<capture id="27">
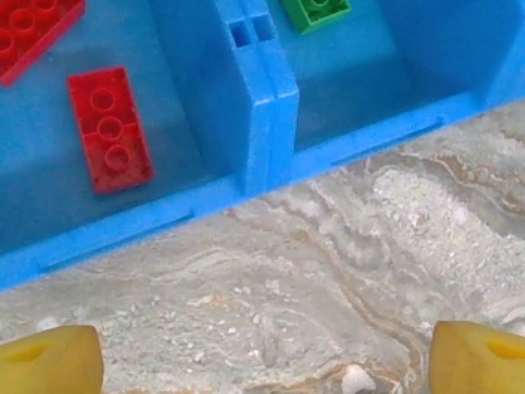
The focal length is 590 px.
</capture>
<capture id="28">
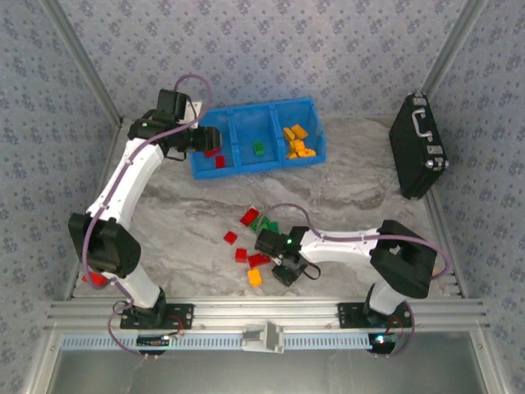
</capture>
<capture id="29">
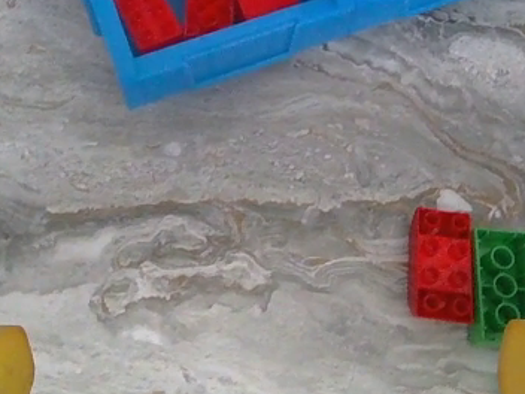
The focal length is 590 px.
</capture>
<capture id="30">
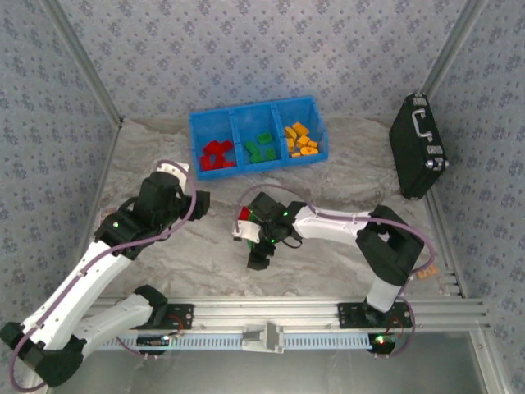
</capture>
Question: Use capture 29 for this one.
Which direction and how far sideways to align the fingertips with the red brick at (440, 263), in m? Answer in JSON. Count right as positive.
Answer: {"right_m": 0.102}

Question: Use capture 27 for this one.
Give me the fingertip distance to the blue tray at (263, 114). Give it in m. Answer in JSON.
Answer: {"answer_m": 0.164}

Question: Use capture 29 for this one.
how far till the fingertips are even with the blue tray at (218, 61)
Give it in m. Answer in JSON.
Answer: {"answer_m": 0.279}

